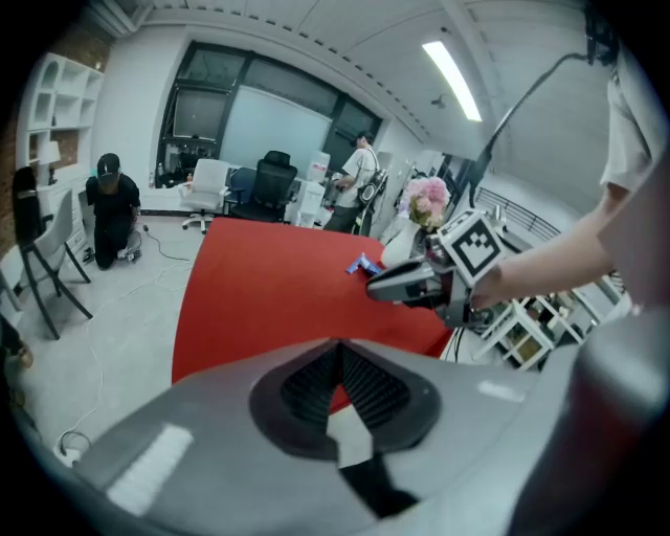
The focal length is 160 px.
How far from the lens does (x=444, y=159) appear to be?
4.010m

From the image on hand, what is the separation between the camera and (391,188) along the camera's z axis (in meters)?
2.929

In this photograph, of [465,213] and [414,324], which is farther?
[414,324]

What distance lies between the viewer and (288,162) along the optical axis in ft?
5.502

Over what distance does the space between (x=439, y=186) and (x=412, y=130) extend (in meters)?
3.841

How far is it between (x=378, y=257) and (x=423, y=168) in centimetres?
444.3

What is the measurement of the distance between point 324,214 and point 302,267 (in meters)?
2.458

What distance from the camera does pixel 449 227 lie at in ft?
0.632

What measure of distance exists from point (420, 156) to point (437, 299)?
4637mm

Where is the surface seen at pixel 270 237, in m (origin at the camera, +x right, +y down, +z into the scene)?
(-0.215, -0.081, 0.490)

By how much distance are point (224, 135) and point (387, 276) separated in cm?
293.7

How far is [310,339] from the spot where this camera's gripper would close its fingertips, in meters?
0.161

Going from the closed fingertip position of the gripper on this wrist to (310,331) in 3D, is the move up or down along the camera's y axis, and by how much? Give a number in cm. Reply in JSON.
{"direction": "down", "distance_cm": 6.6}

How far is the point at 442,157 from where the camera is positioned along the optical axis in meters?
3.763

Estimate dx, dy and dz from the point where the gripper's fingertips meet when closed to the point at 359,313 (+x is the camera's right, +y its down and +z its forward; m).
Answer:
(0.042, 0.061, 0.229)

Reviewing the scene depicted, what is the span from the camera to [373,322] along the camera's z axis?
0.327 m

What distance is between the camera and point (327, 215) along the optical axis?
273.8cm

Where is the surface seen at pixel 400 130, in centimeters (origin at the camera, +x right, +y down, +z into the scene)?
(137.6, -285.8, 270.9)

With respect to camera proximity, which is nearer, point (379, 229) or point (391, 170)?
point (391, 170)

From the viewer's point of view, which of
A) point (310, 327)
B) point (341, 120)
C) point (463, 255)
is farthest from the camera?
point (341, 120)

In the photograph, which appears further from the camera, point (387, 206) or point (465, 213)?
point (387, 206)

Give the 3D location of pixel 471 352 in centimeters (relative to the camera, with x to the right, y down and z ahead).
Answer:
(174.7, 117.5, 151.8)

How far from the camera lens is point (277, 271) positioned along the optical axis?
0.362 m

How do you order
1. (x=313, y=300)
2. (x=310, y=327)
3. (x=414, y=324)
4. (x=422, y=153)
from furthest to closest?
(x=422, y=153)
(x=414, y=324)
(x=313, y=300)
(x=310, y=327)

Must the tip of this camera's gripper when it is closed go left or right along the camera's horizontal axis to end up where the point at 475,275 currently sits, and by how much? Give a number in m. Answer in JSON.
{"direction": "right", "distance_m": 0.157}

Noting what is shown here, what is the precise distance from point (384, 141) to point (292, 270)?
359.0 cm

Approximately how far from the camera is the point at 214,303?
0.738 feet
